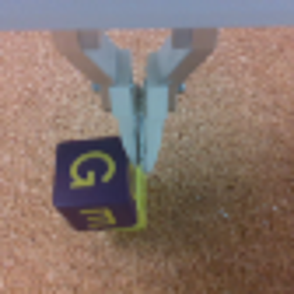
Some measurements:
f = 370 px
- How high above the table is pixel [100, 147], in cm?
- 6.9 cm
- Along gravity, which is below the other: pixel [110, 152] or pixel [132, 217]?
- pixel [132, 217]
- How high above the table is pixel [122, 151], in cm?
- 7.0 cm
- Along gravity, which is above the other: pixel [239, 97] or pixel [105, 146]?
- pixel [105, 146]
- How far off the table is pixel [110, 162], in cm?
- 6.9 cm
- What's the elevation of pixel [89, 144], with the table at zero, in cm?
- 6.9 cm
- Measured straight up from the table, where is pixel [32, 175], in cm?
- 0.0 cm
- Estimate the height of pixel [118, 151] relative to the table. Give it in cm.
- 7.0 cm
